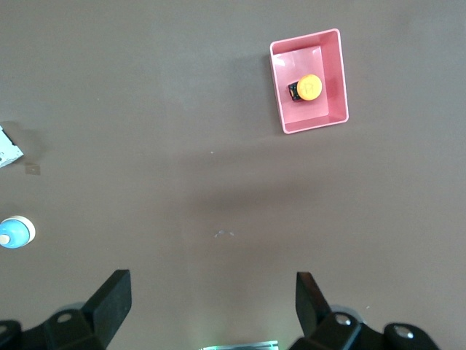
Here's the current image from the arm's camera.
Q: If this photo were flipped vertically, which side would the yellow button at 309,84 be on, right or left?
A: right
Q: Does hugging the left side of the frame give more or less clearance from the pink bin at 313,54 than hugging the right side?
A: more
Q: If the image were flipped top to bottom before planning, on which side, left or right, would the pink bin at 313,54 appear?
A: right
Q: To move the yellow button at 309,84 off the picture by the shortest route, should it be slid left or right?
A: right
